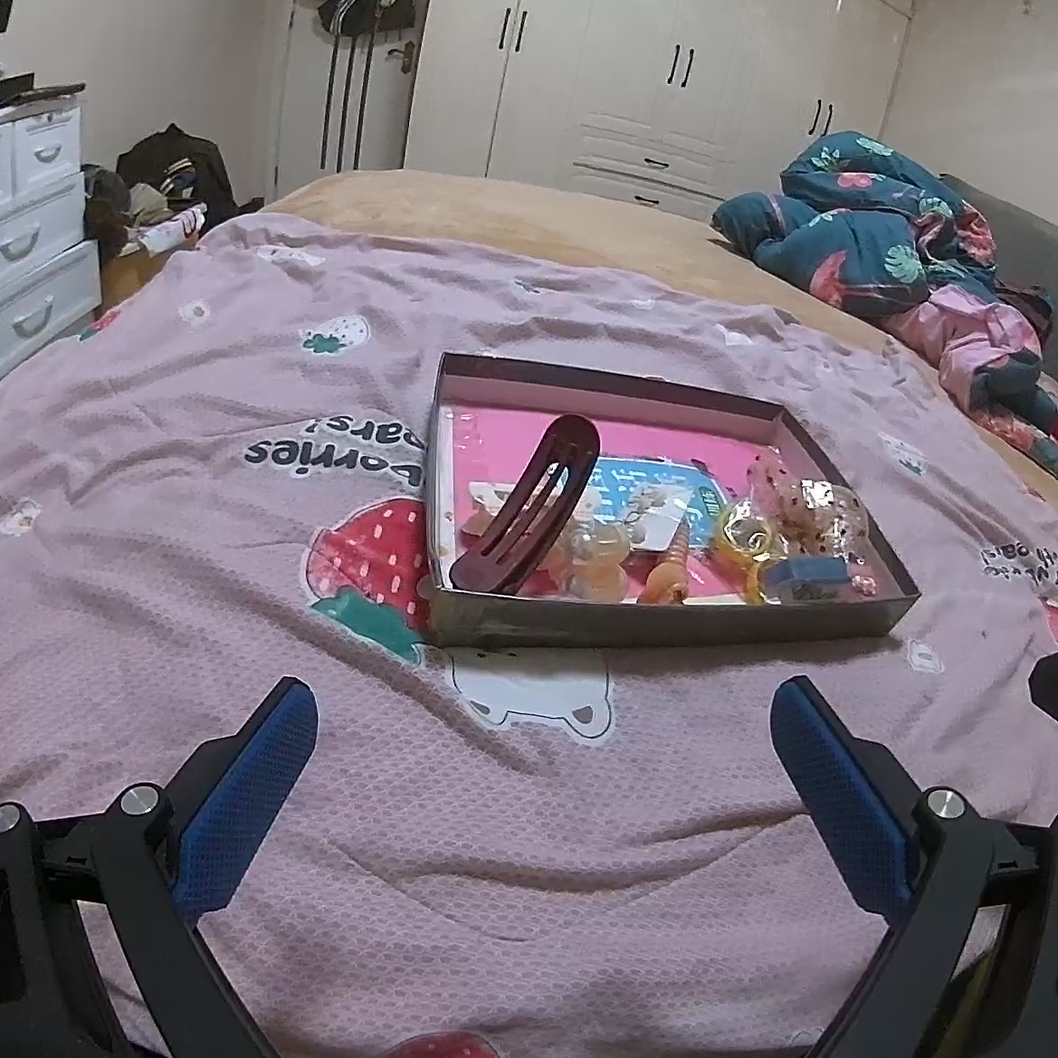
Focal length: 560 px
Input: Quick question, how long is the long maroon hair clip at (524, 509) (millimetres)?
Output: Around 100 millimetres long.
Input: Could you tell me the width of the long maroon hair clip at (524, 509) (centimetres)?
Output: It's about 3.2 centimetres across.
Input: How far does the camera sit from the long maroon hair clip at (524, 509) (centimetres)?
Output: Roughly 27.4 centimetres from the viewpoint.
